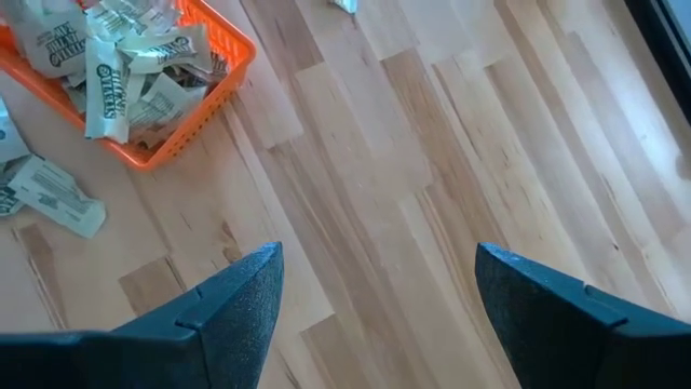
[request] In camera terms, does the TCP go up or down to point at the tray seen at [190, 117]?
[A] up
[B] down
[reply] A
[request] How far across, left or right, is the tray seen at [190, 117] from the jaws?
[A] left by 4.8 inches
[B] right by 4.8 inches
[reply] A
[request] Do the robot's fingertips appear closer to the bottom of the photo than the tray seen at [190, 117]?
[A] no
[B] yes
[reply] B
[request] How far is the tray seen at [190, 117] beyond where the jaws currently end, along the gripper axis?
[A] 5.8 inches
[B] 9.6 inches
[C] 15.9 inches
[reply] A
